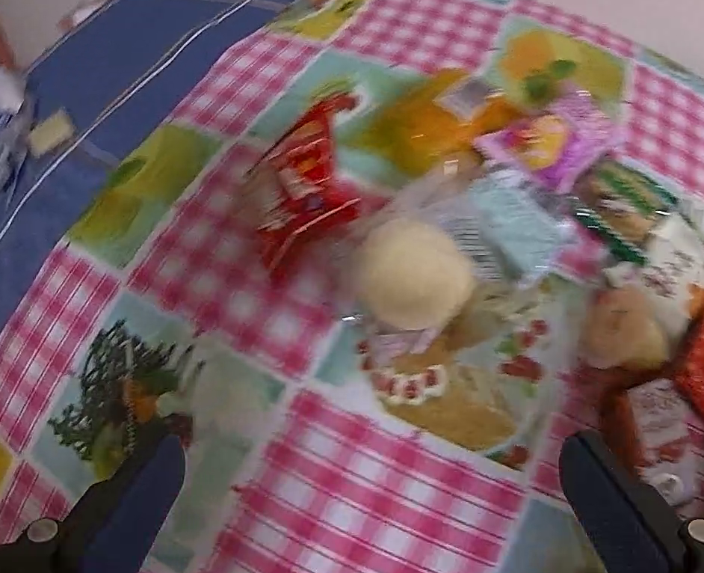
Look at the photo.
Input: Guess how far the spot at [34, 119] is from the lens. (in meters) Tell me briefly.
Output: Around 0.324 metres.
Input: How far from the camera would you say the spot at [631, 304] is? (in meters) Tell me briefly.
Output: It's about 0.194 metres away.
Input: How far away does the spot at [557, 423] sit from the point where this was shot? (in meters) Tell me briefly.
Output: I'd say 0.203 metres.
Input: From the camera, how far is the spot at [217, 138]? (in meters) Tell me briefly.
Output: 0.291 metres from the camera.
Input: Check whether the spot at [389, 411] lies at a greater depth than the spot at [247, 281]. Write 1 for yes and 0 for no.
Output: 0
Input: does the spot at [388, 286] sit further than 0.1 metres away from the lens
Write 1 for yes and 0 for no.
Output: 1
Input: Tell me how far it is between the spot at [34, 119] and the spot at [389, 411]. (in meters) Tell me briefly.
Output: Best guess: 0.388 metres.
